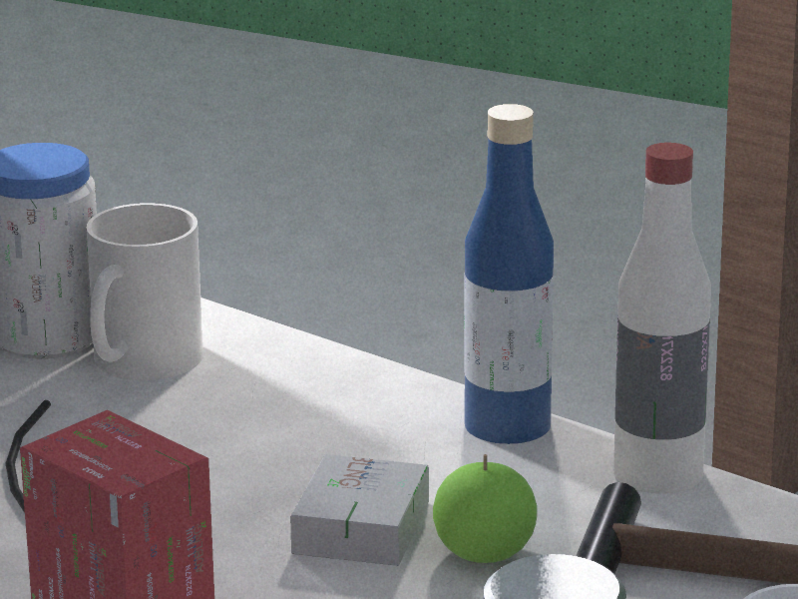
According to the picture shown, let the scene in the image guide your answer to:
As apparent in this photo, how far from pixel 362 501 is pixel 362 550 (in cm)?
3.4

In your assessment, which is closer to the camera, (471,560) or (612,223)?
(471,560)

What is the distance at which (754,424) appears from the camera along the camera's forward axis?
11.961 feet

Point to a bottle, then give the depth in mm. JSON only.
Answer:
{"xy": [509, 293], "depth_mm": 1818}

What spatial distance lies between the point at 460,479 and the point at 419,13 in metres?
3.693

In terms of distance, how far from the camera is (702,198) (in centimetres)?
470.5

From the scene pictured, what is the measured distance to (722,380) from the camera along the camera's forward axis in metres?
3.654

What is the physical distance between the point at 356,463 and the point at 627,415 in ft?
0.594

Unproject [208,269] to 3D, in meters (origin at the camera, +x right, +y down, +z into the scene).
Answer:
(-0.311, -0.050, 4.449)

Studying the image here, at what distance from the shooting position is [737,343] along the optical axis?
3.618 m

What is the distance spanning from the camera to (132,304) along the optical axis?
1935 millimetres

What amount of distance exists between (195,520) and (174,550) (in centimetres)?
2.0

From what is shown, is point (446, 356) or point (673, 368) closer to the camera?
point (673, 368)

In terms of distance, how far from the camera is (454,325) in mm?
4241

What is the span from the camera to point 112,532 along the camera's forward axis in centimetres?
148.0

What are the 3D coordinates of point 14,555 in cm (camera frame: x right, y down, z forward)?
(-24.5, 16.3, 173.2)

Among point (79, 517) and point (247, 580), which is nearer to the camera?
point (79, 517)

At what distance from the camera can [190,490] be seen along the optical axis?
1502 mm
